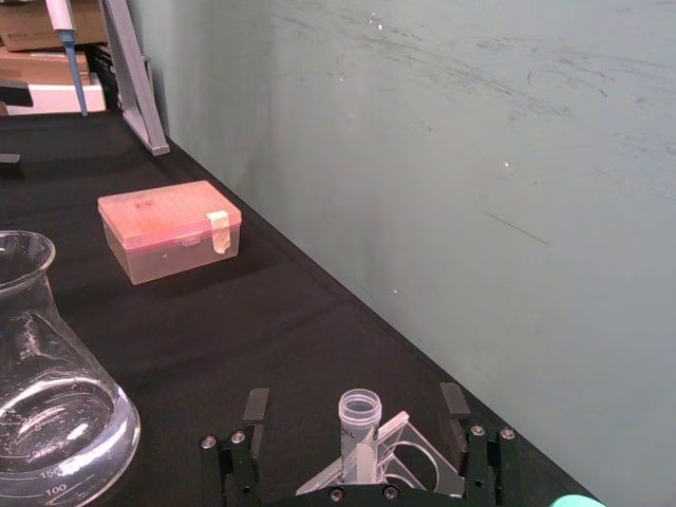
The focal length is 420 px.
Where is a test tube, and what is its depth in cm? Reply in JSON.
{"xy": [360, 409], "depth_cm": 18.0}
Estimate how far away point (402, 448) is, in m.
0.300
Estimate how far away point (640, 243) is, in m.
0.526
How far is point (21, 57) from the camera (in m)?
1.451
